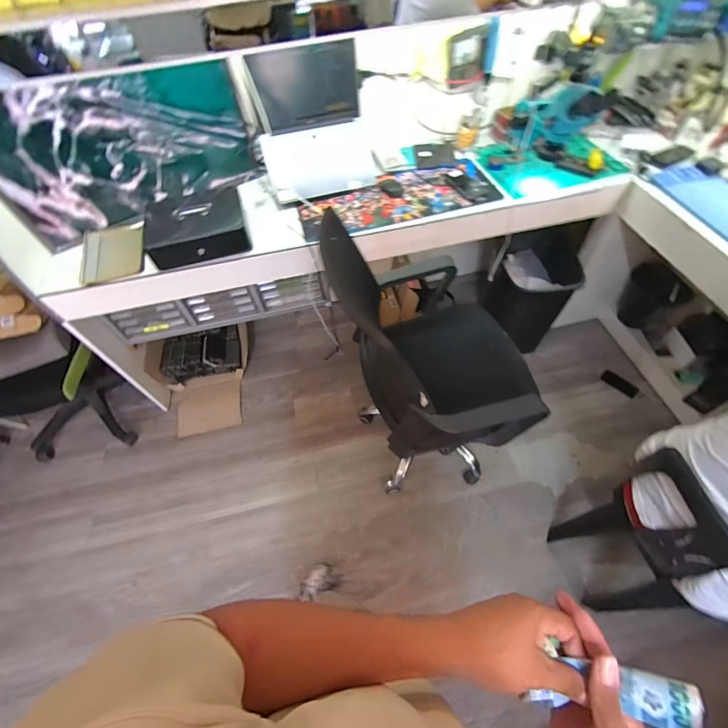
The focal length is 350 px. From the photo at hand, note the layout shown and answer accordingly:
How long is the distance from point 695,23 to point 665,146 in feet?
1.064

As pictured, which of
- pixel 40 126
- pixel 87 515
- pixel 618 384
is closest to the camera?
pixel 40 126

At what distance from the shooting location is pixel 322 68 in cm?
105.3

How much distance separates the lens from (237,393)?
169.0 cm

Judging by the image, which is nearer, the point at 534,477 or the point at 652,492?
the point at 652,492

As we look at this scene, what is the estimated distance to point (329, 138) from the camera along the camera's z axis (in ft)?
3.852

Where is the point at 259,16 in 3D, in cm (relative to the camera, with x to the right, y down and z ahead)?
(-47.4, -157.1, 158.7)

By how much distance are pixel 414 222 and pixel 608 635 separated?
4.893ft

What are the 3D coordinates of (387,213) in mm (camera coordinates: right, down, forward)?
(78, -491, 1145)

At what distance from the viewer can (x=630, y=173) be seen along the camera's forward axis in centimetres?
114.9

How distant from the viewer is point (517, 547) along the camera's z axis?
1263 millimetres

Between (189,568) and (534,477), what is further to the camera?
(534,477)

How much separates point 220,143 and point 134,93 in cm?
25.6

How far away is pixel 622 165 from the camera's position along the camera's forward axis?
1162 millimetres

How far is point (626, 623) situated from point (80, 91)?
2212 millimetres

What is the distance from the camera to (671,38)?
1022 millimetres

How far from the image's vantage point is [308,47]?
39.56 inches

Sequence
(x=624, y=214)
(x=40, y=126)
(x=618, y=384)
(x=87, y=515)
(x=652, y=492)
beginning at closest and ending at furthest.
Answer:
(x=652, y=492), (x=40, y=126), (x=624, y=214), (x=87, y=515), (x=618, y=384)

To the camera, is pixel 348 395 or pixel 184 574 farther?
pixel 348 395

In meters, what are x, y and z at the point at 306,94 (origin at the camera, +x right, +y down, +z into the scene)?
(-0.175, -0.825, 1.076)

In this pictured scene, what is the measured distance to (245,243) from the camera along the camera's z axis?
108.5 centimetres

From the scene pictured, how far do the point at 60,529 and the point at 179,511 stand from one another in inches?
16.65

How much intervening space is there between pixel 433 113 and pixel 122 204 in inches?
43.31
